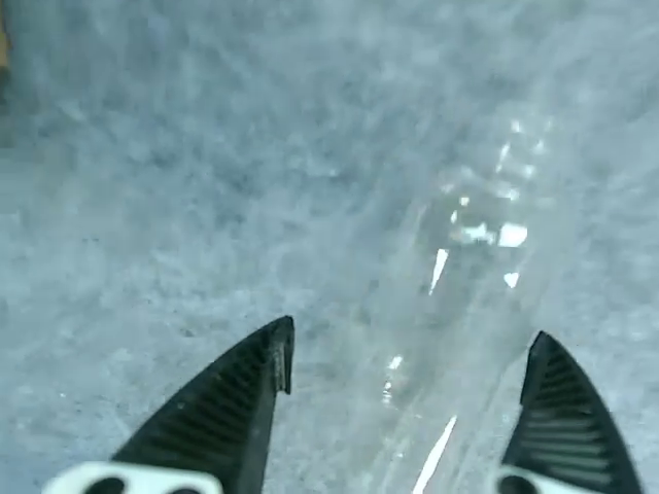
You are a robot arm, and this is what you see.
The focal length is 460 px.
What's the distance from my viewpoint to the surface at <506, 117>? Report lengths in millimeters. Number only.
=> 124
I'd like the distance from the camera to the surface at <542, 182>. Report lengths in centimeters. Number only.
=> 13.1
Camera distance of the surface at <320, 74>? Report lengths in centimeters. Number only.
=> 12.1
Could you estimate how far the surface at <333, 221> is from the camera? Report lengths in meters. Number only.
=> 0.139
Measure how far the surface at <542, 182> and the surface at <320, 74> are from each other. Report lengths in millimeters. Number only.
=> 68
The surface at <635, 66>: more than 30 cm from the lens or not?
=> no
